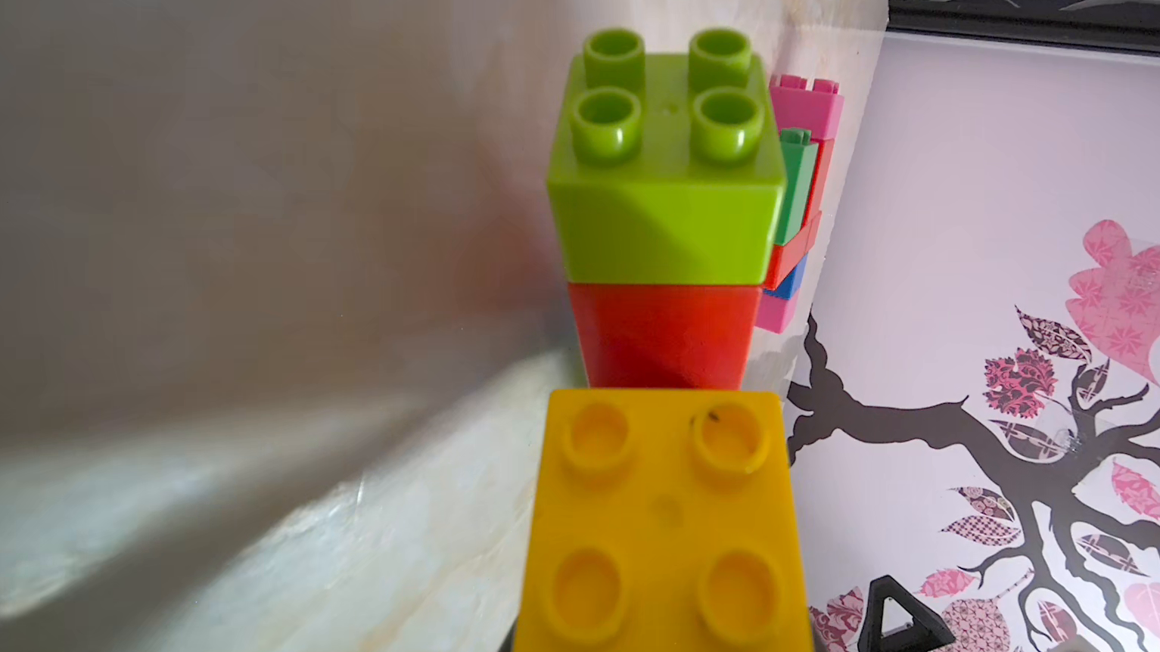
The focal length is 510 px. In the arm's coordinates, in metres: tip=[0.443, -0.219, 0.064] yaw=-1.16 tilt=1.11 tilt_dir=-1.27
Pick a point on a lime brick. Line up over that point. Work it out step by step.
Lime brick: at (667, 212)
Going straight down, the gripper lands at: (457, 497)
Offset right in the picture ≈ 0.014 m
Offset up in the picture ≈ 0.066 m
Picture right, in the arm's axes = (cos(yaw), sin(yaw)) = (cos(-1.16), sin(-1.16)) = (0.399, -0.917)
Picture up, in the arm's axes = (-sin(yaw), cos(yaw)) = (0.917, 0.399)
Move = offset right × picture right + offset up × picture up = 0.014 × (0.399, -0.917) + 0.066 × (0.917, 0.399) = (0.066, 0.013) m
Goal = tip + move = (0.443, -0.219) + (0.066, 0.013) = (0.509, -0.206) m
Distance to move = √(0.066² + 0.013²) = 0.067 m
Lined up before moving (within 0.02 m)? 0.067 ≥ 0.02, so no
